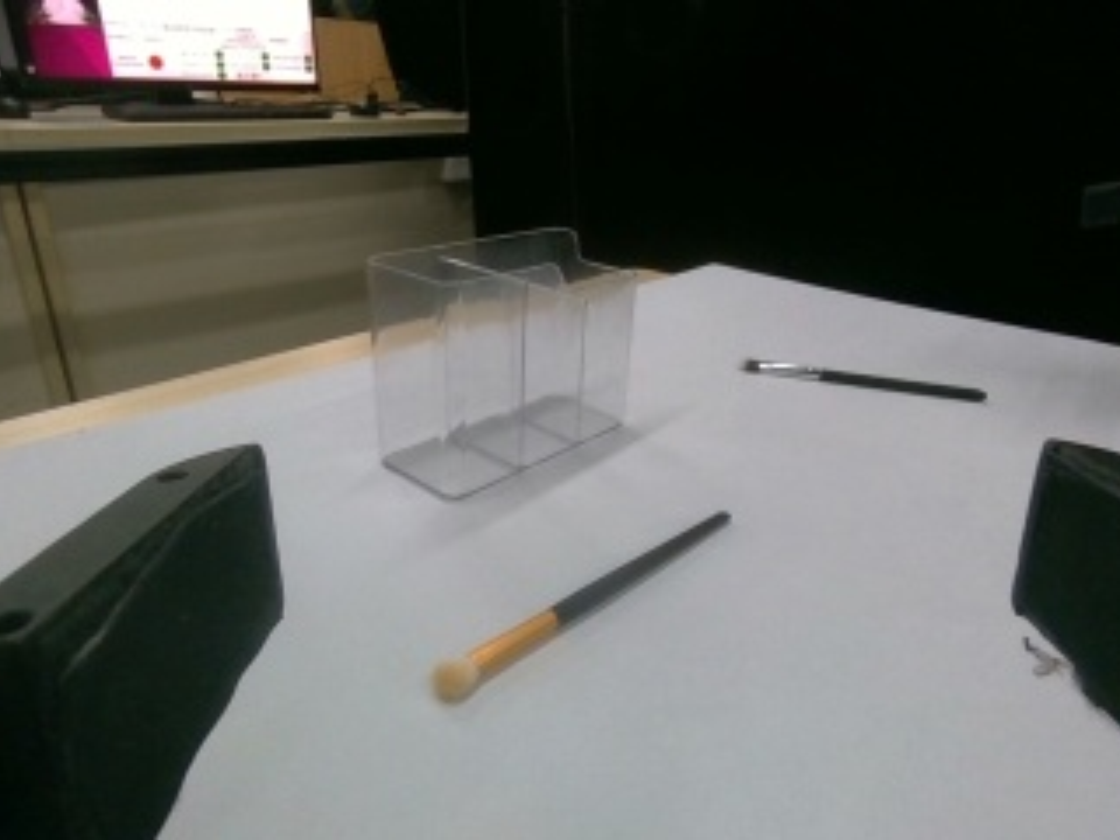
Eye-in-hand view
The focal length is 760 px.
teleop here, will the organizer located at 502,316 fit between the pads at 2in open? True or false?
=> false
